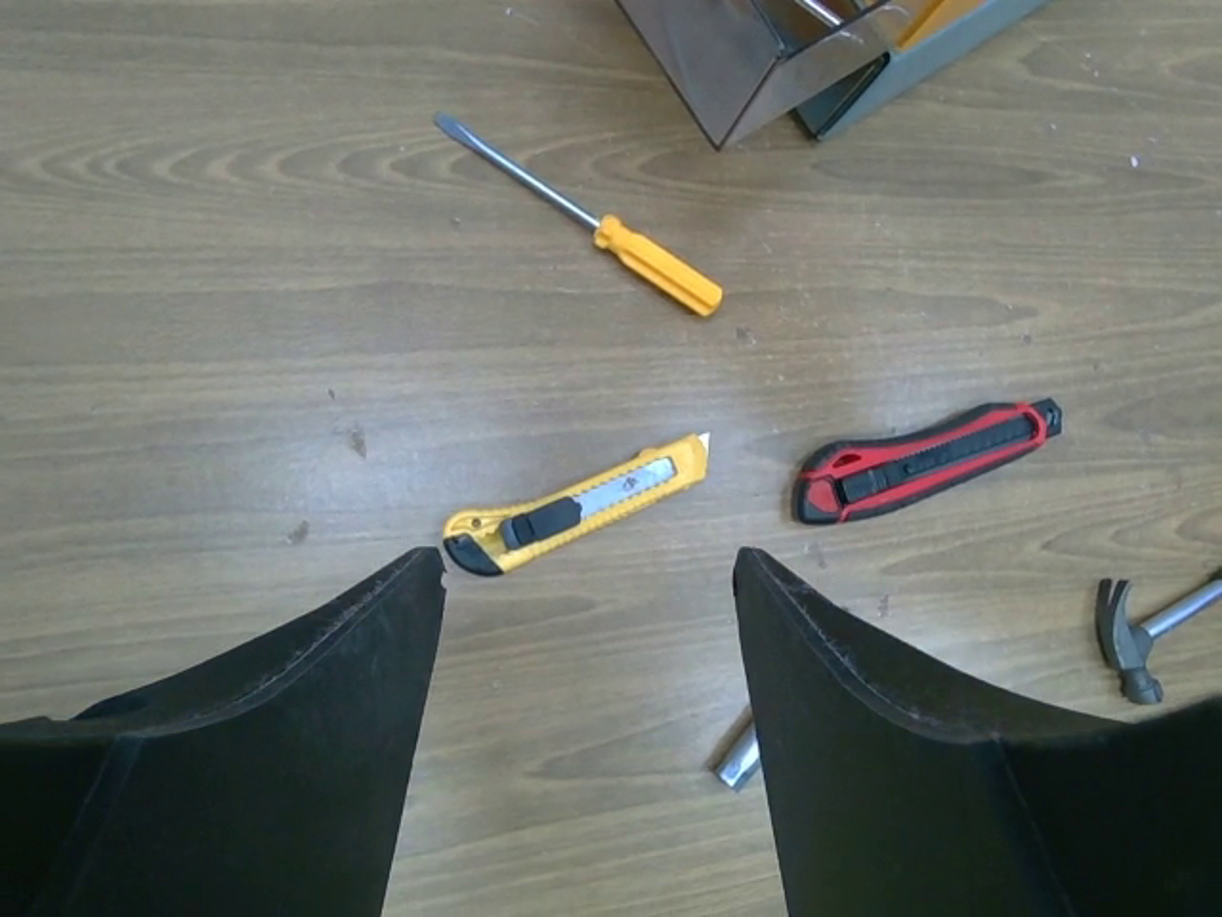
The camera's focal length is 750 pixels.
Which way would you flick the red knife near (927, 459), right or left from the camera's view, to shrink its gap to the yellow knife near (573, 509)?
(A) left (B) right
(A) left
Would the red knife near (927, 459) have to move leftward in the image to sit directly above or below the yellow knife near (573, 509)?
(A) yes (B) no
(A) yes
